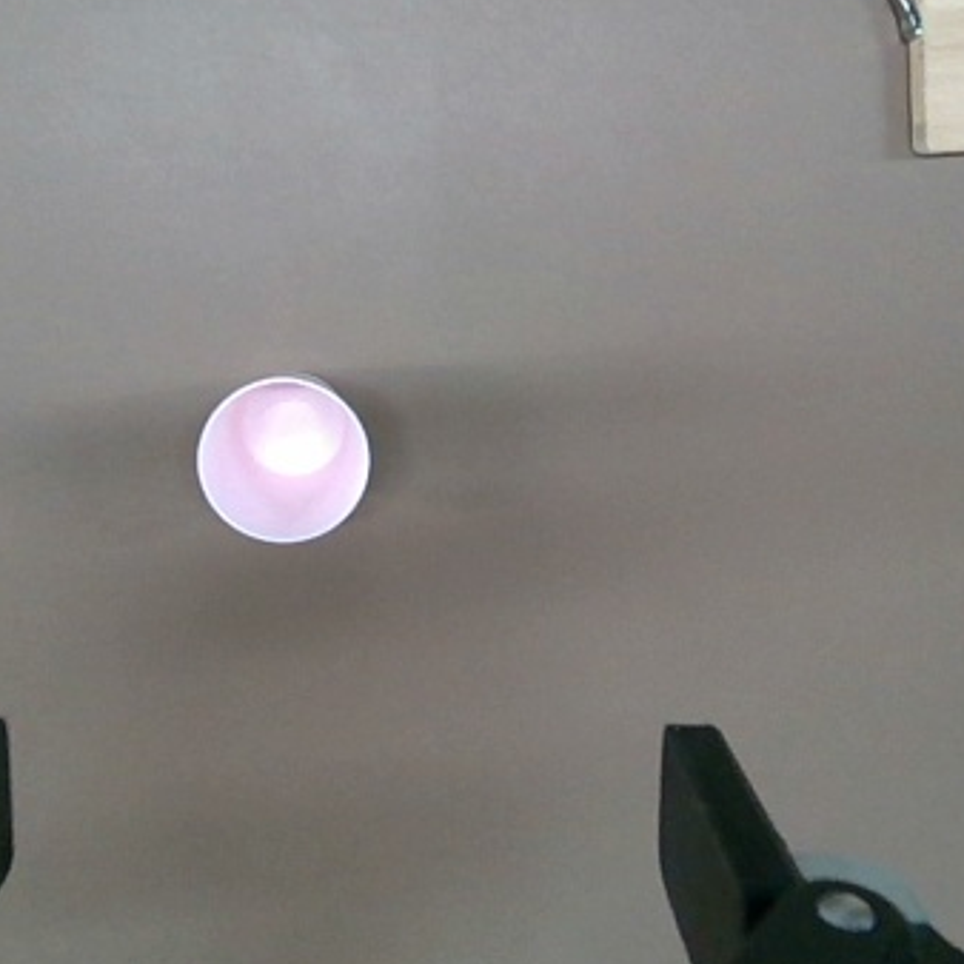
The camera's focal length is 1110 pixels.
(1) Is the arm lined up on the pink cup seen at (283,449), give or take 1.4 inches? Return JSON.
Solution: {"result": false}
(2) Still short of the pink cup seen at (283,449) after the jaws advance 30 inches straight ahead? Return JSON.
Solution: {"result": false}
